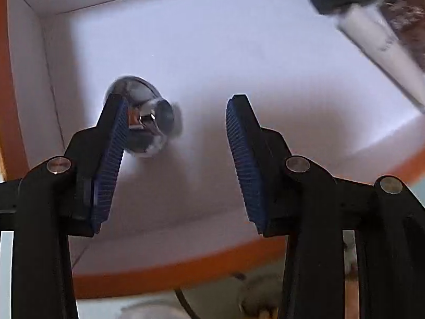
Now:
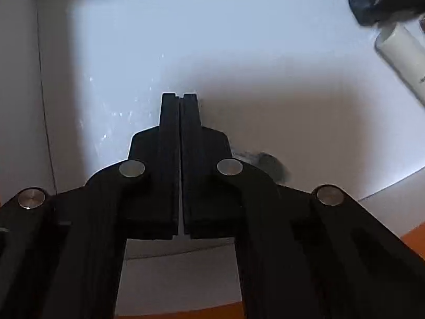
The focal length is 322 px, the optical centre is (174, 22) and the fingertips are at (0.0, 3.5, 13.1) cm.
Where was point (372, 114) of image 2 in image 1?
[342, 87]
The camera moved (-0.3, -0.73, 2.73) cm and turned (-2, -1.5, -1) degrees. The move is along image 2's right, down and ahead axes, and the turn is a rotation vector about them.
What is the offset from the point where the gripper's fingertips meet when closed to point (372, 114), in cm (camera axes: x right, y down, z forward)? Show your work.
Same point in image 1: (342, 87)
Lens distortion: too large to triangulate
Estimated depth ~ 13.1 cm
Right of the camera ~ 9.7 cm
Down from the camera ~ 4.5 cm
From the fingertips = (right, down, depth) - fingertips = (9.7, 4.5, 13.1) - (0.0, 3.5, 13.1) = (9.7, 1.0, 0.0) cm
Is that point where the fingertips would close? no
